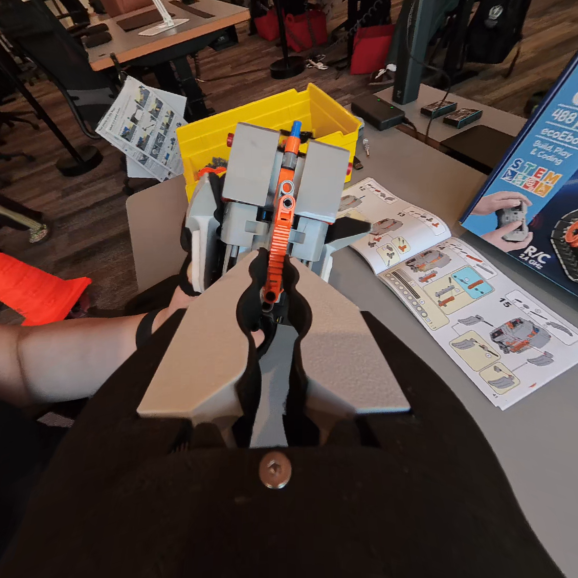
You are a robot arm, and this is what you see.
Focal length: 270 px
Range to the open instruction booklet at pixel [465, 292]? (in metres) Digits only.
0.332
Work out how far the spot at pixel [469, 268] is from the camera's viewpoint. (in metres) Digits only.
0.347
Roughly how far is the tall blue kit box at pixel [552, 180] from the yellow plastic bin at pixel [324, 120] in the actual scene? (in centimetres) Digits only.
37.1
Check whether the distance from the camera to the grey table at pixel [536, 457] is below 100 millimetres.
no
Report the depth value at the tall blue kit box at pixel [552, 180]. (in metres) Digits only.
0.283
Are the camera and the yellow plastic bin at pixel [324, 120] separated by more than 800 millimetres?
no
